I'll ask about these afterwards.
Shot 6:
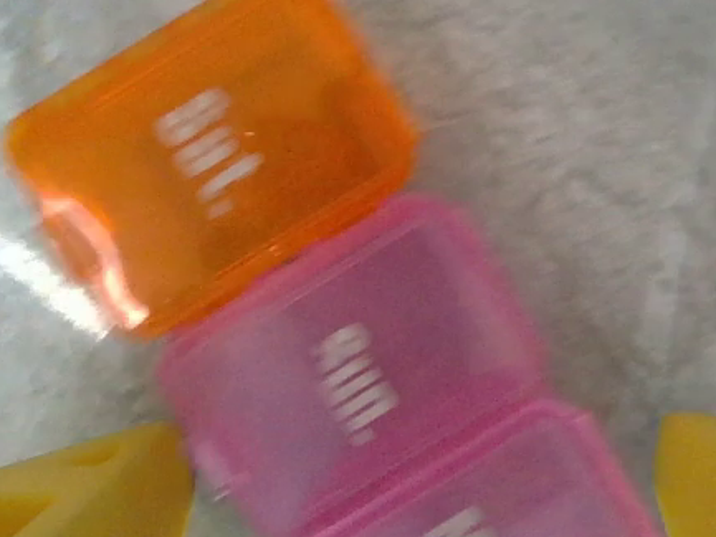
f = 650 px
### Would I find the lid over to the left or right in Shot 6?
left

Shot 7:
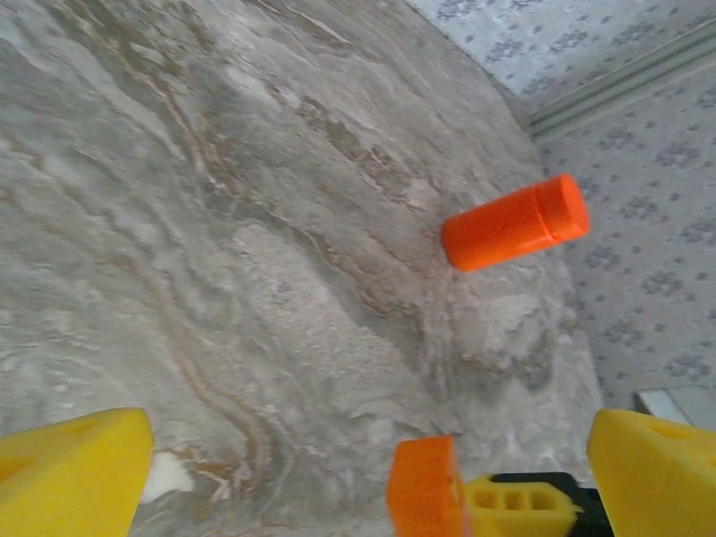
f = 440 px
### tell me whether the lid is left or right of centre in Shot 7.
right

